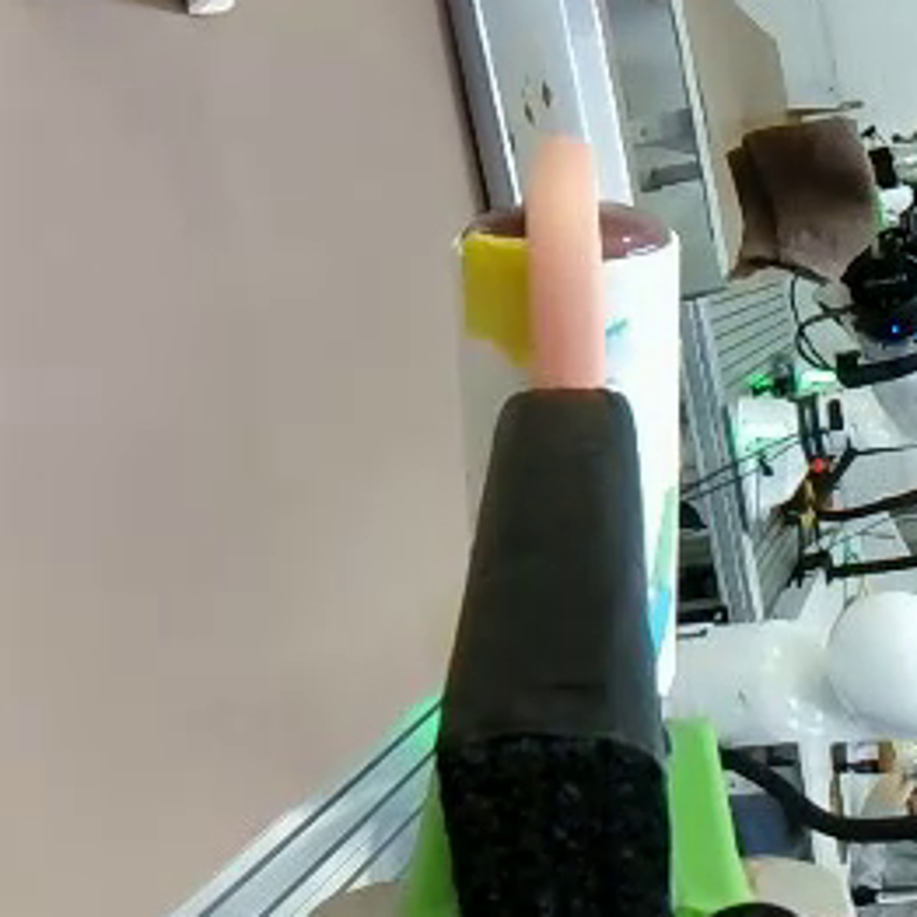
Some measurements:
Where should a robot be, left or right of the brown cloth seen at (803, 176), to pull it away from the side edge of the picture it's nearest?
left

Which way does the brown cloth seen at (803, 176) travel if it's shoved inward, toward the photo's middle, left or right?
left

